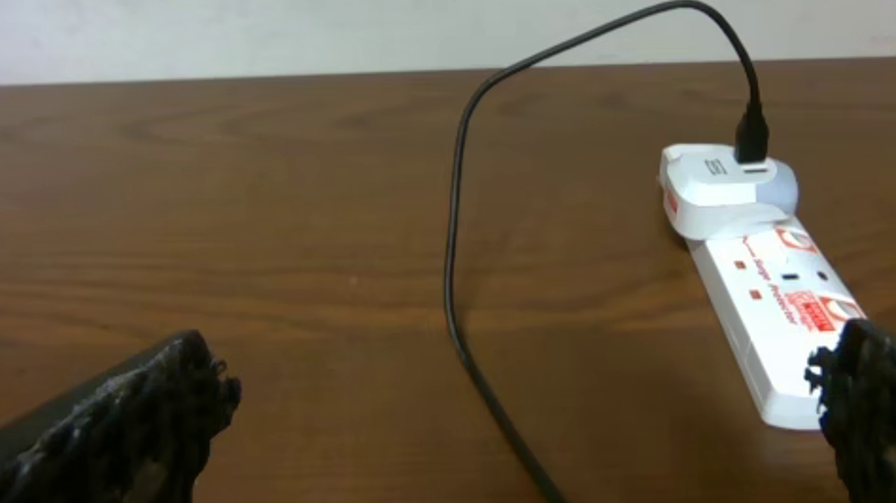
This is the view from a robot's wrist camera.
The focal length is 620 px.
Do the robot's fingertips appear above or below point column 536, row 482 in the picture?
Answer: above
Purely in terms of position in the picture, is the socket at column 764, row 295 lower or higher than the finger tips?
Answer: higher
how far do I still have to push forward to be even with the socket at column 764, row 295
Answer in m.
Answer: roughly 0.177 meters
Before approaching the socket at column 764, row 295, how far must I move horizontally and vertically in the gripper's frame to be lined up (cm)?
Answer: 12.5 centimeters to the right, 11.5 centimeters down
